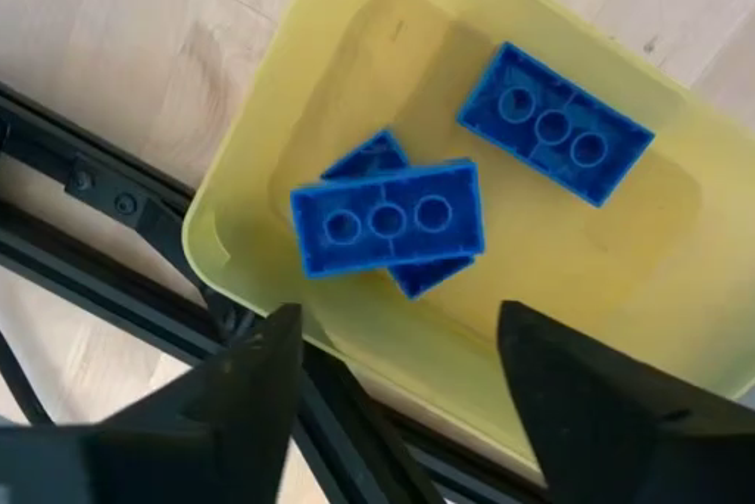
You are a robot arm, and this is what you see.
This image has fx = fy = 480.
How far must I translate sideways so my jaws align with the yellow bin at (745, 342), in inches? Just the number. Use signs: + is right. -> 6.0
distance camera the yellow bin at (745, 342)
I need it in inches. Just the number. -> 7.7
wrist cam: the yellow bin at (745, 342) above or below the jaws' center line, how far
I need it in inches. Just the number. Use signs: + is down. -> 2.0
